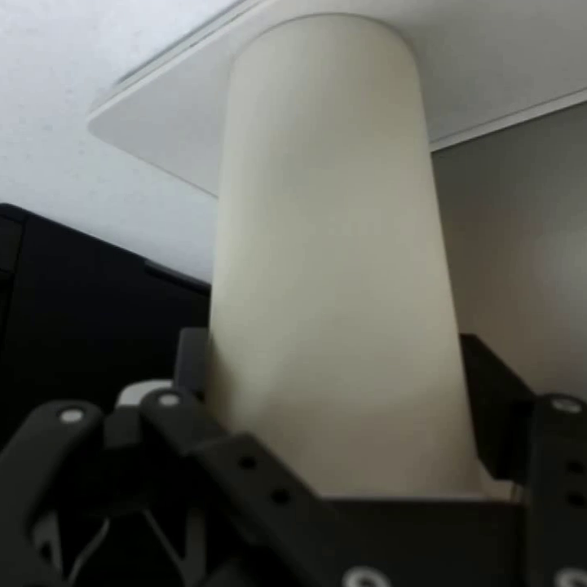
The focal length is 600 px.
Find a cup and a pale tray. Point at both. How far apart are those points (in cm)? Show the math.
Cup: pixel (331, 228), depth ~ 14.8 cm
Pale tray: pixel (544, 69), depth ~ 18.7 cm
Offset across the image ~ 9.2 cm
Depth offset = 18.7 - 14.8 = 3.9 cm
Straight-line distance = sqrt(offset across the image**2 + depth offset**2) = sqrt(9.2**2 + 3.9**2) = 10.0 cm
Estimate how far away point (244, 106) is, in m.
0.178
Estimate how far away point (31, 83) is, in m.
0.246
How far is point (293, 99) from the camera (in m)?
0.167
